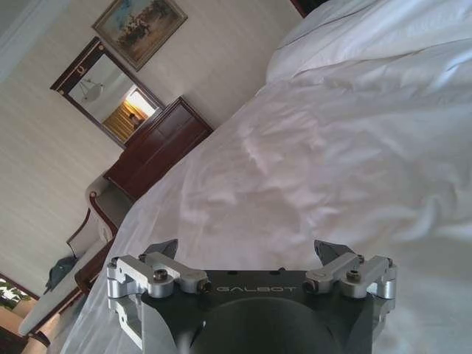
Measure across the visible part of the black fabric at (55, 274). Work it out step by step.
Physical size ≈ 45.0 cm
Edge pixels: (46, 285), (72, 256)
Size in the image = √((72 - 46)² + (285 - 256)²) = 39 px
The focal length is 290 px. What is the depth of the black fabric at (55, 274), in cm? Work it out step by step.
Depth = focal length · physical size / size in the image = 290 · 45.0 / 39 = 334.6 cm
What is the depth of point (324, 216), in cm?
38.9
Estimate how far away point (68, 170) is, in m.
3.38
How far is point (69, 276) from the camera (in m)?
3.14
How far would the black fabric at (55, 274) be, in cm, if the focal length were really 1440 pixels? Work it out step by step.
Depth = focal length · physical size / size in the image = 1440 · 45.0 / 39 = 1661.5 cm
